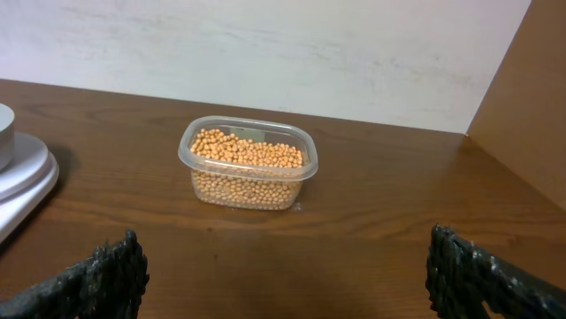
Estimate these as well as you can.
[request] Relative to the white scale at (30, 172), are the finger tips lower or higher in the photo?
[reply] lower
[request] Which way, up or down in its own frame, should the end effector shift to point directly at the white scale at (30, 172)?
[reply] down
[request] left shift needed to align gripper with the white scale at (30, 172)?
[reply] yes
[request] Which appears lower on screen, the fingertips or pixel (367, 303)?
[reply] pixel (367, 303)
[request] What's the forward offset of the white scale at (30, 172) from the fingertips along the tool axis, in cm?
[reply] 18.5 centimeters
